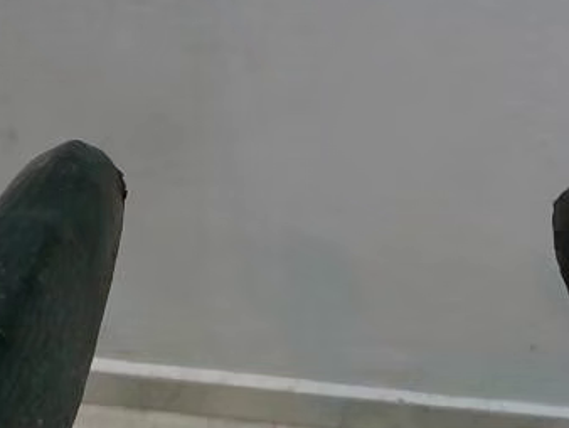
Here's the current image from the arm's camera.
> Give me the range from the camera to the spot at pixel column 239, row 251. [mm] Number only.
807
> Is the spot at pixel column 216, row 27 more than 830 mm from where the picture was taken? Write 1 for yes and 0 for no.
0
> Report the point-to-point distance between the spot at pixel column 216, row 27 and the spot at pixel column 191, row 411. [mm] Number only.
587
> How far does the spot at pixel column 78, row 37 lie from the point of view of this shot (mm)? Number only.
646
